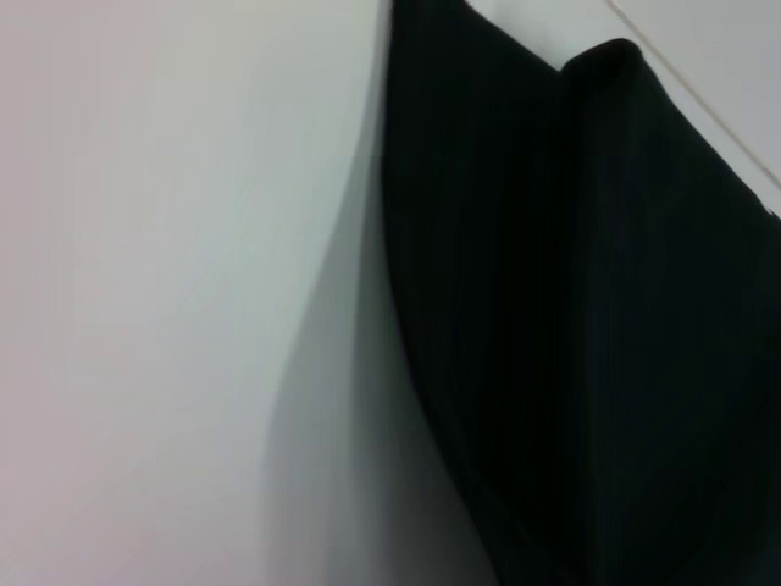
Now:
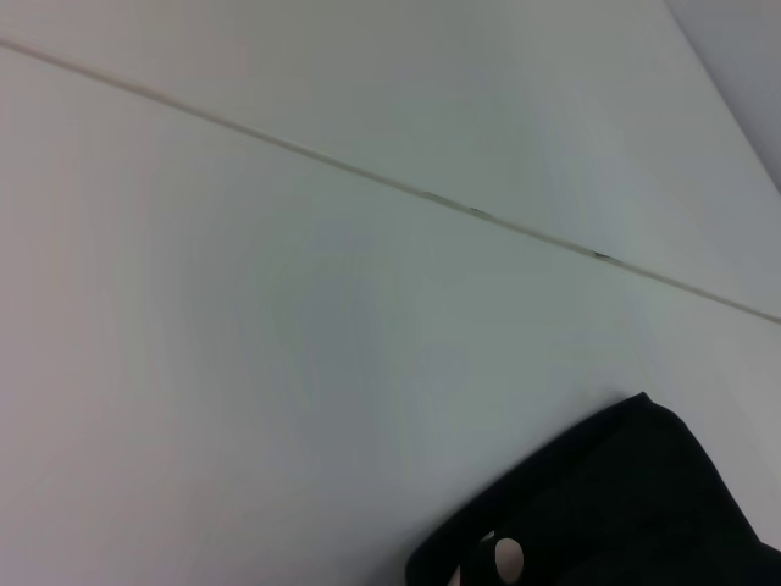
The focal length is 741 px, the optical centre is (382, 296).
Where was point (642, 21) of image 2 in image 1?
out of view
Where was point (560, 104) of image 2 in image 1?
out of view
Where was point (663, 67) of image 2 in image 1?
out of view
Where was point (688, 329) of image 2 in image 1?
out of view
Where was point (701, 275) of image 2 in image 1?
out of view
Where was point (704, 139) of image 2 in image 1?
out of view
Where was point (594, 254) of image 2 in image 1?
out of view
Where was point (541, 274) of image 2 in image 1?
out of view
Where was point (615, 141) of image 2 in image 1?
out of view
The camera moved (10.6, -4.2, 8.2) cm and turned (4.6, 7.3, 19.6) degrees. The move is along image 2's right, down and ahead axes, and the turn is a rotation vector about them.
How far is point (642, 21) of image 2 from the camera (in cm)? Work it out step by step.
Same point in image 1: out of view, so can't triangulate
Estimated depth ~ 82.2 cm
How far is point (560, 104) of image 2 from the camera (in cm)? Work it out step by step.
Same point in image 1: out of view, so can't triangulate
Estimated depth ~ 52.6 cm
